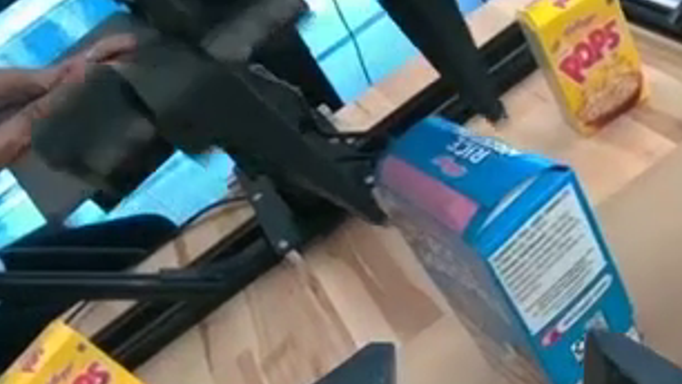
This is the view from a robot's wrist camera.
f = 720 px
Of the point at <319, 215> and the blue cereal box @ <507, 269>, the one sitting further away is the point at <319, 215>.
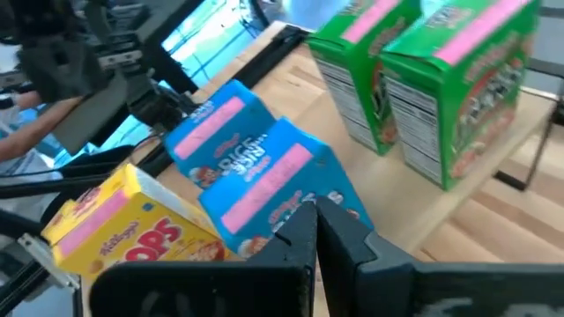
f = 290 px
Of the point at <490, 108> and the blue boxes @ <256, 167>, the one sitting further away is the point at <490, 108>.
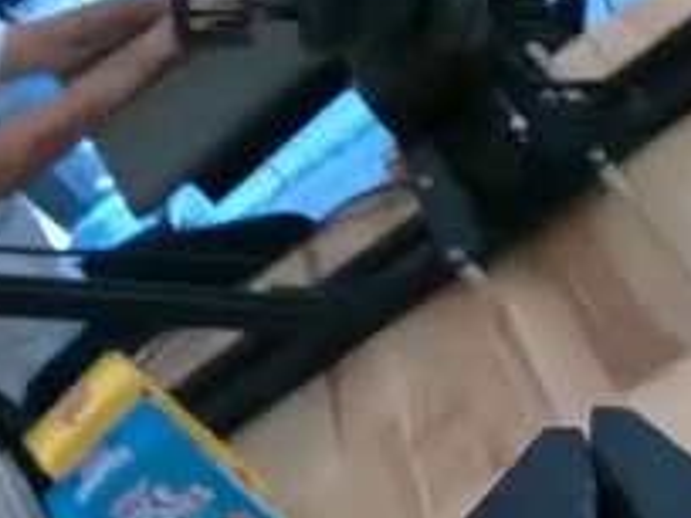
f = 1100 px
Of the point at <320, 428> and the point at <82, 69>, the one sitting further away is the point at <82, 69>.
